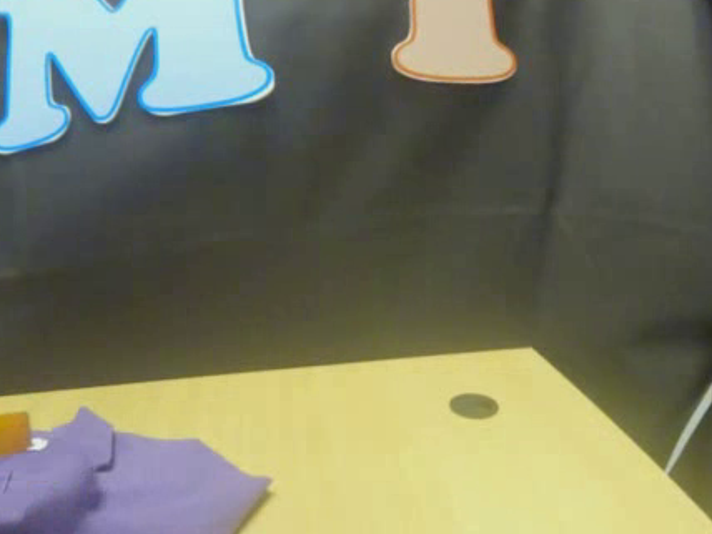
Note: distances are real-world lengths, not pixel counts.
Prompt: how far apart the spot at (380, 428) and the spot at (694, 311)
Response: About 44.9 cm, straight-line.

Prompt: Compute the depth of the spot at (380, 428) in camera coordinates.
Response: 49.8 cm from the camera.

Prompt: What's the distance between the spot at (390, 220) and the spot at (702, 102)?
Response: 45.5 cm or so.

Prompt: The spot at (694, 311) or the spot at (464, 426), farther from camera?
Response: I'd go with the spot at (694, 311).

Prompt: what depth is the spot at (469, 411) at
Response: 52.6 cm, roughly.

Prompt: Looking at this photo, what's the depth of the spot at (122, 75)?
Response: I'd say 53.5 cm.

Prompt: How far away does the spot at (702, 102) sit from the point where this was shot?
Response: 55.5 cm.

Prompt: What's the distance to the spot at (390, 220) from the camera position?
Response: Roughly 62.1 cm from the viewpoint.

